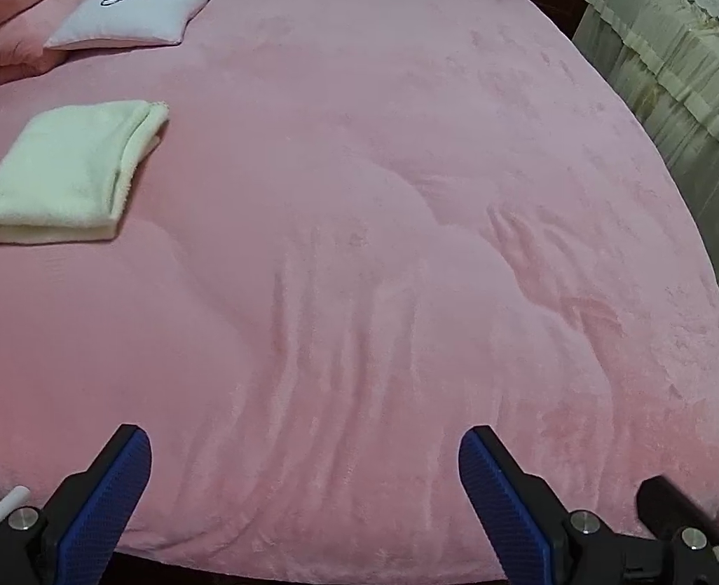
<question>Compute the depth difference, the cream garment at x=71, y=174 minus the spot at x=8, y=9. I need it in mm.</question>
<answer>Estimated -183 mm.</answer>
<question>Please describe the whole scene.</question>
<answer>A gripper with two fingers is held over a bed with a soft pink cover that has some creases in it. A folded, pale fluffy cloth lies on the left, with a white cushion and something pink in the upper left corner. Pale ruffled fabric hangs at the upper right, beyond the edge of the bed.</answer>
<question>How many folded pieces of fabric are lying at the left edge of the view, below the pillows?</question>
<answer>One</answer>
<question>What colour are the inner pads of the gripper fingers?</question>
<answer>The inner pads are dark blue.</answer>
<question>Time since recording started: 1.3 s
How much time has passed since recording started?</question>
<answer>1.3 s</answer>
